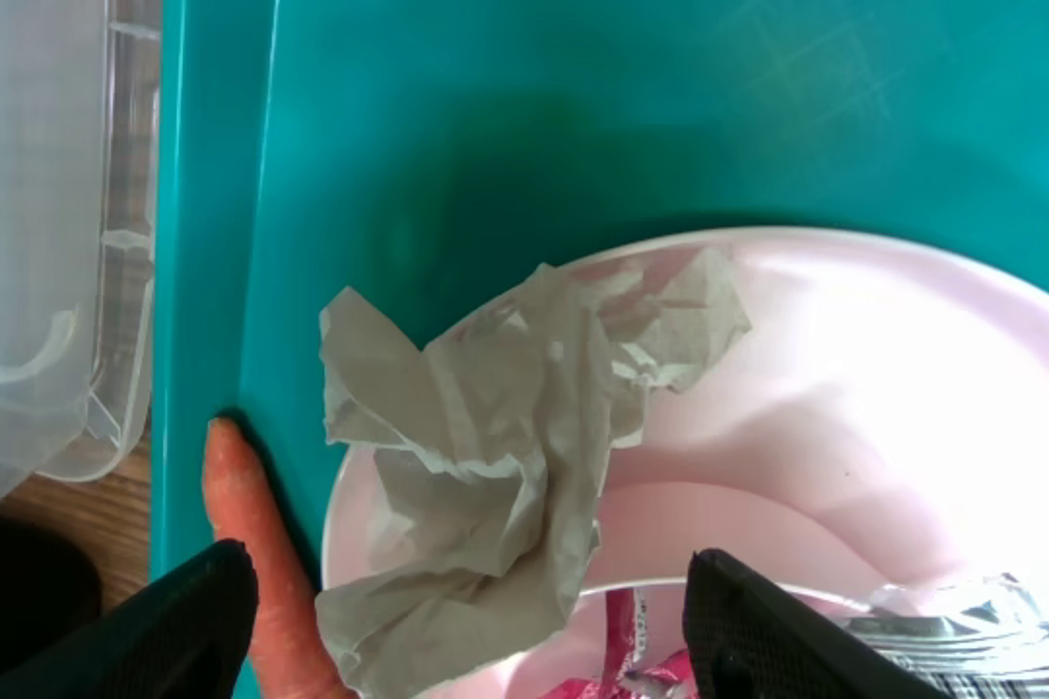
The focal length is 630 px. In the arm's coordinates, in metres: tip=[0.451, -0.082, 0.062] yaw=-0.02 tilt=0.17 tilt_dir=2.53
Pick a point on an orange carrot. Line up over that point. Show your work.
Orange carrot: pixel (296, 670)
Spot straight below the gripper: (467, 564)
Error right in the picture ≈ -0.053 m
Error up in the picture ≈ -0.077 m
Picture right, in the arm's axes = (cos(yaw), sin(yaw)) = (cos(-0.02), sin(-0.02)) = (1.000, -0.020)
Picture up, in the arm's axes = (-sin(yaw), cos(yaw)) = (0.020, 1.000)
Move = error right × picture right + error up × picture up = -0.053 × (1.000, -0.020) + (-0.077) × (0.020, 1.000) = (-0.055, -0.076) m
Target = tip + move = (0.451, -0.082) + (-0.055, -0.076) = (0.396, -0.158) m
Distance to move = √((-0.055)² + (-0.076)²) = 0.094 m
Lined up to begin with (within 0.02 m)? 0.094 ≥ 0.02, so no
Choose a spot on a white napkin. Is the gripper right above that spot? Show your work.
White napkin: pixel (494, 414)
Spot straight below the gripper: (467, 564)
Error right in the picture ≈ 0.003 m
Error up in the picture ≈ 0.022 m
Picture right, in the arm's axes = (cos(yaw), sin(yaw)) = (cos(-0.02), sin(-0.02)) = (1.000, -0.020)
Picture up, in the arm's axes = (-sin(yaw), cos(yaw)) = (0.020, 1.000)
Move = error right × picture right + error up × picture up = 0.003 × (1.000, -0.020) + 0.022 × (0.020, 1.000) = (0.003, 0.022) m
Target = tip + move = (0.451, -0.082) + (0.003, 0.022) = (0.454, -0.060) m
Distance to move = √(0.003² + 0.022²) = 0.022 m
Lined up (within 0.02 m)? 0.022 ≥ 0.02, so no
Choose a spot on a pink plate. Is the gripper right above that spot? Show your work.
Pink plate: pixel (869, 457)
Spot straight below the gripper: (467, 564)
Error right in the picture ≈ 0.078 m
Error up in the picture ≈ -0.001 m
Picture right, in the arm's axes = (cos(yaw), sin(yaw)) = (cos(-0.02), sin(-0.02)) = (1.000, -0.020)
Picture up, in the arm's axes = (-sin(yaw), cos(yaw)) = (0.020, 1.000)
Move = error right × picture right + error up × picture up = 0.078 × (1.000, -0.020) + (-0.001) × (0.020, 1.000) = (0.078, -0.003) m
Target = tip + move = (0.451, -0.082) + (0.078, -0.003) = (0.529, -0.085) m
Distance to move = √(0.078² + (-0.003)²) = 0.078 m
Lined up (within 0.02 m)? 0.078 ≥ 0.02, so no
